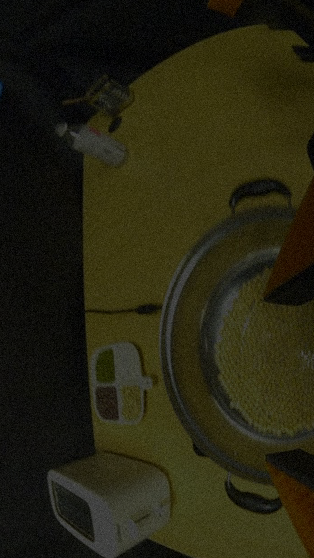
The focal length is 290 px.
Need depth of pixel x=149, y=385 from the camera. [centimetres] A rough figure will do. approx. 47 cm
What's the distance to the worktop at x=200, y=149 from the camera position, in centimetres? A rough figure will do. approx. 50 cm
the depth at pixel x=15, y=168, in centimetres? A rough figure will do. approx. 60 cm
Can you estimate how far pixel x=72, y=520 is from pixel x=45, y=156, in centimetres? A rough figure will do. approx. 85 cm
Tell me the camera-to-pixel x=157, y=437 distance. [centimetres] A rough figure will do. approx. 45 cm
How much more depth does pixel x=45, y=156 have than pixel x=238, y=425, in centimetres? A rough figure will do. approx. 38 cm
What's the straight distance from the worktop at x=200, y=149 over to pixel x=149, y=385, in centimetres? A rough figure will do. approx. 45 cm
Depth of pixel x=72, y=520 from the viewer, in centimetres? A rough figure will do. approx. 35 cm
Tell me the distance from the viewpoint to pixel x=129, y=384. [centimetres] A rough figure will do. approx. 50 cm
